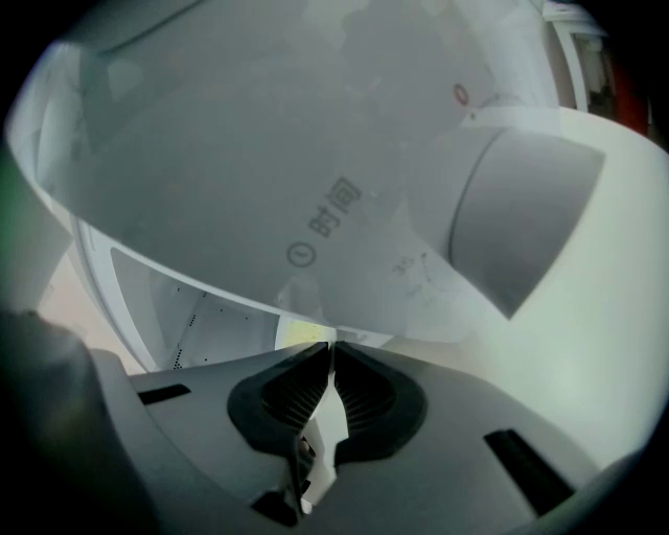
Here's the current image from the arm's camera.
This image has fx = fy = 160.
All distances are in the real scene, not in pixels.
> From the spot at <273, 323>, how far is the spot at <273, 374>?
13.7 inches
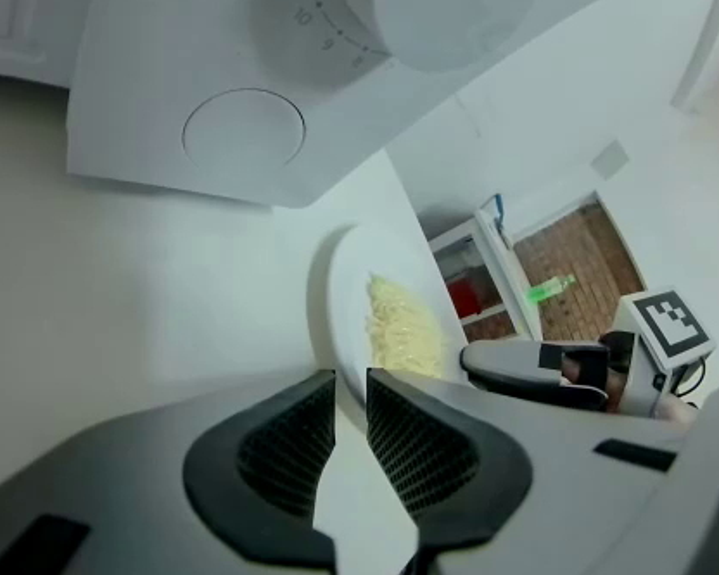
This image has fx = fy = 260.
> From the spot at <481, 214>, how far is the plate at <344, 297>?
40.1 inches
